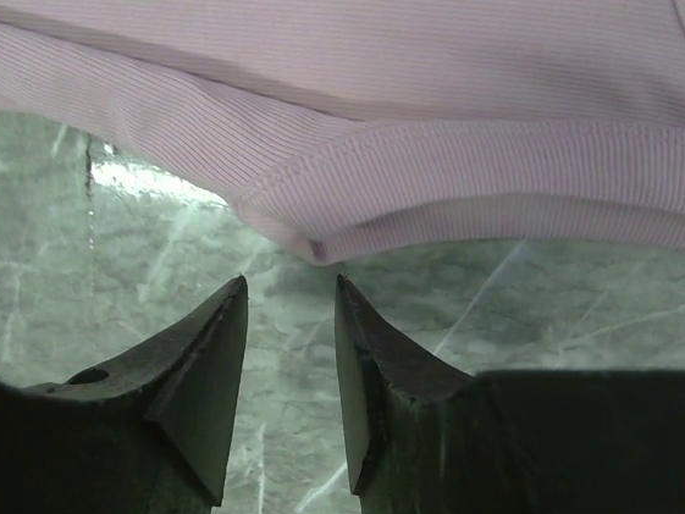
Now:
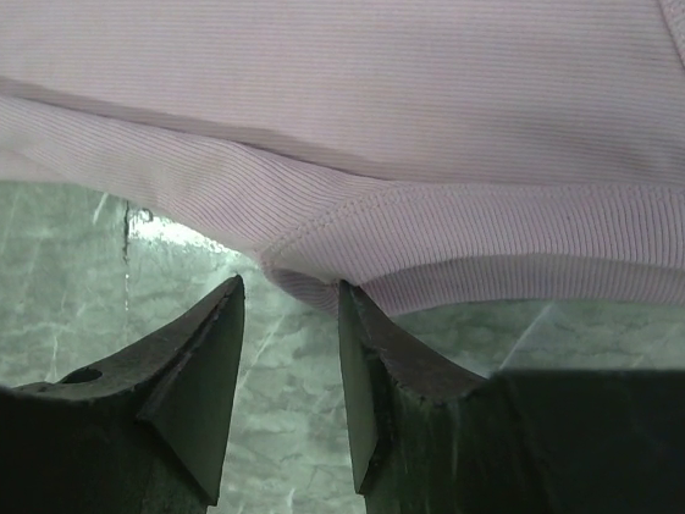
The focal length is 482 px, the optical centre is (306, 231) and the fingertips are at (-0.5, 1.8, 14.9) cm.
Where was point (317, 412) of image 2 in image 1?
[288, 350]
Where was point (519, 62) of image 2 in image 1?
out of view
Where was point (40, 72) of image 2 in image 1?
out of view
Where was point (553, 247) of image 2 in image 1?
[529, 186]
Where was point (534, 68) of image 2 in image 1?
out of view
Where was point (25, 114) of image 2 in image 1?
out of view
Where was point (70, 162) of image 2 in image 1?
[21, 88]
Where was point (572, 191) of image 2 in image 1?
[550, 127]
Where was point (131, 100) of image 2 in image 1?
[88, 20]
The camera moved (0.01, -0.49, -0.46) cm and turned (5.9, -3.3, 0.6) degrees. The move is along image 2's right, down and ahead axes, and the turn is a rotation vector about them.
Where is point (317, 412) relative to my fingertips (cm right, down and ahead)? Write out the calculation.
Same point in image 1: (288, 350)
Lens distortion: small
Without the rotation = (288, 350) rotated by (-5.9, 3.3, -0.6) degrees = (317, 404)
Parallax in y = 404 - 412 = -8 px, too small to triangulate
Estimated depth ≈ 18.6 cm
Right of the camera = (x - centre x) · depth / focal length = (317 - 306) · 18.6 / 482 = 0.4 cm
Down from the camera = (y - centre y) · depth / focal length = (412 - 231) · 18.6 / 482 = 7.0 cm
From the fingertips = (right, down, depth) - fingertips = (0.4, 7.0, 18.6) - (-0.5, 1.8, 14.9) = (0.9, 5.2, 3.7) cm
Between the fingers? no
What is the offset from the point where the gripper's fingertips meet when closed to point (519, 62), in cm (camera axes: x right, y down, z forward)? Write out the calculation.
Same point in image 1: out of view, so can't triangulate
Estimated depth ≈ 14.1 cm
Right of the camera = (x - centre x) · depth / focal length = (519 - 306) · 14.1 / 482 = 6.2 cm
Down from the camera = (y - centre y) · depth / focal length = (62 - 231) · 14.1 / 482 = -4.9 cm
From the fingertips = (right, down, depth) - fingertips = (6.2, -4.9, 14.1) - (-0.5, 1.8, 14.9) = (6.7, -6.7, -0.8) cm
Between the fingers? no
